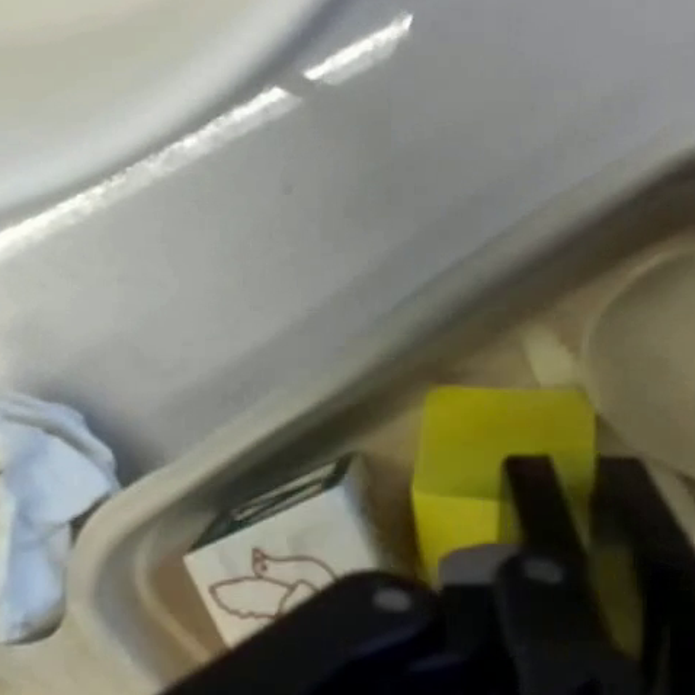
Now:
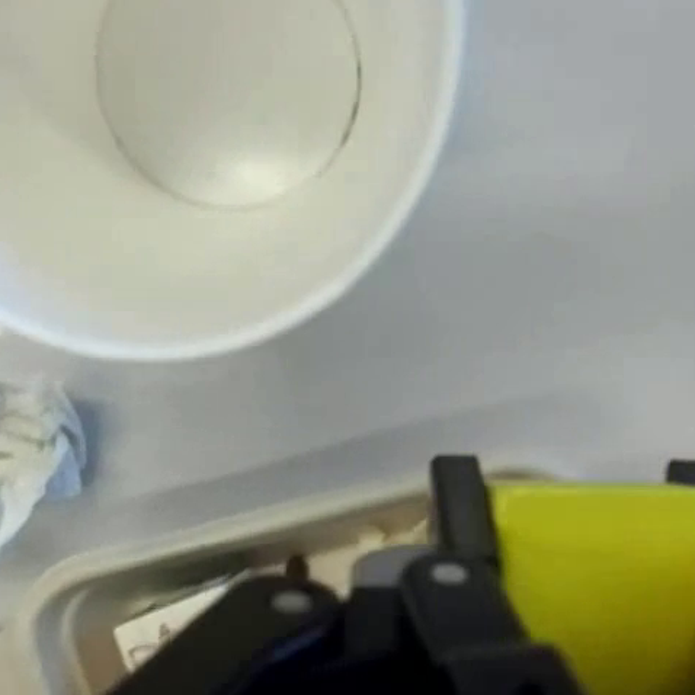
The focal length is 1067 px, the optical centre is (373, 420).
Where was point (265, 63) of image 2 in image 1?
out of view
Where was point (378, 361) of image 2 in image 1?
[487, 113]
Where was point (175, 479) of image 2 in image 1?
[240, 358]
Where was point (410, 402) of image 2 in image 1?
[550, 164]
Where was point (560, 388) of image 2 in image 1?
out of view
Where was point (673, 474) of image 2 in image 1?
moved
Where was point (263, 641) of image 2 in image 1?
on the gripper
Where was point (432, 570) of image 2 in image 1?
on the gripper
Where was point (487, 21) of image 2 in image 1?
out of view
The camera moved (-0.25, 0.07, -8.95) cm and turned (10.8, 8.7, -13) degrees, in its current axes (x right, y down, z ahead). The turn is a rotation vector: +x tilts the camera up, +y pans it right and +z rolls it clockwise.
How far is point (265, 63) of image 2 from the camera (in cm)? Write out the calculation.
Same point in image 1: out of view, so can't triangulate
Depth ≈ 24.3 cm
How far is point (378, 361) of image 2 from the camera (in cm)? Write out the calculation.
Same point in image 1: (487, 113)
Lens distortion: small
Corrected for the turn = (487, 113) rotated by (-10.8, -8.7, 13) degrees = (365, 336)
Shift in y = 336 - 361 = -25 px
Pixels from centre = 336 - 420 = -84 px
Depth = (focal length * move down - pixels from centre * move ahead) / shift = (1067 * 0.07 - (-84) * (-8.95)) / (-25) = (74.69 - 751.8) / (-25) = -677.11 / (-25) = 27.1 cm
